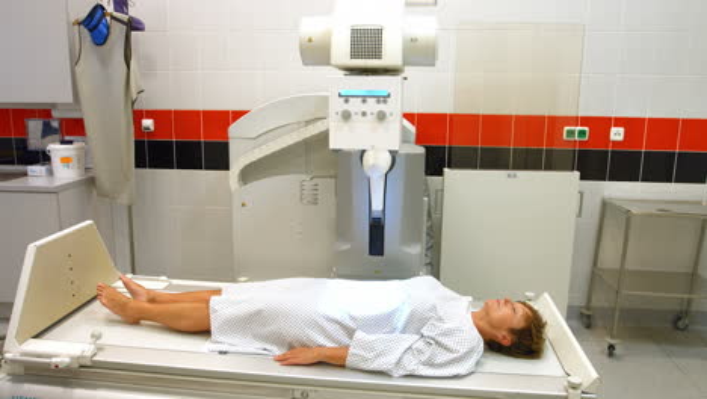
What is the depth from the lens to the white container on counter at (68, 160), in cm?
298.0
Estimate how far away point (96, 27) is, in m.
2.717
